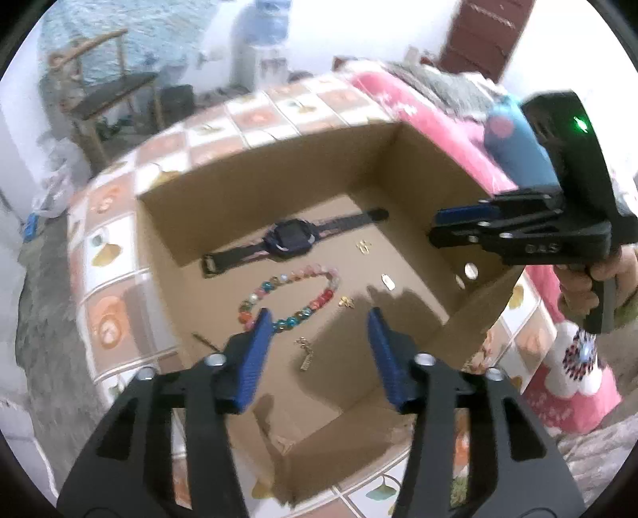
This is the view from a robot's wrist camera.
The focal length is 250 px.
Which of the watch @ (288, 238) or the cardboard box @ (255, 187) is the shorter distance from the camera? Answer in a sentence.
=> Of the watch @ (288, 238) and the cardboard box @ (255, 187), the camera is closer to the cardboard box.
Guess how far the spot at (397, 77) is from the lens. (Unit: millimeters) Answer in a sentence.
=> The spot at (397, 77) lies at roughly 553 mm from the camera.
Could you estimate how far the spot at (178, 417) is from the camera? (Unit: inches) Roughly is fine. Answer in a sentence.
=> Along the camera's viewing axis, the spot at (178, 417) is 6 in out.
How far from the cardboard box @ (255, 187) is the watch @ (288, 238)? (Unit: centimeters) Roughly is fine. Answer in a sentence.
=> A string stretched from the watch @ (288, 238) to the cardboard box @ (255, 187) would measure 7 cm.
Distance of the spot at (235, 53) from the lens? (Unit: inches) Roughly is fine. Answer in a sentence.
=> The depth of the spot at (235, 53) is 46 in.
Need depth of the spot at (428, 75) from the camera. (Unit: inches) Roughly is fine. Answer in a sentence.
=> The camera is separated from the spot at (428, 75) by 20 in.
